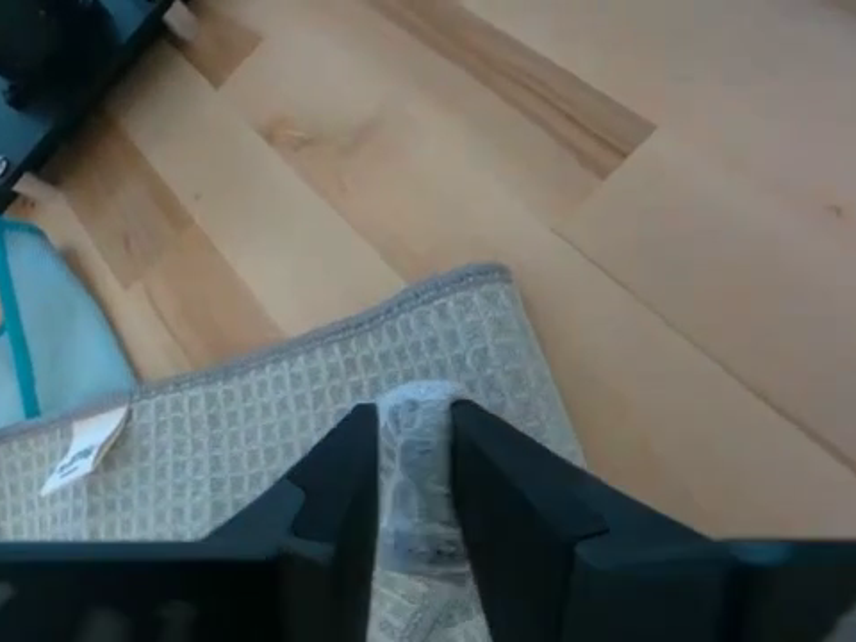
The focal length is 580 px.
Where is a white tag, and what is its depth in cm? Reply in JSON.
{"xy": [95, 428], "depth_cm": 22.5}
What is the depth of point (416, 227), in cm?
19.7
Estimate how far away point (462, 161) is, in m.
0.196
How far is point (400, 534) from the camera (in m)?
0.112
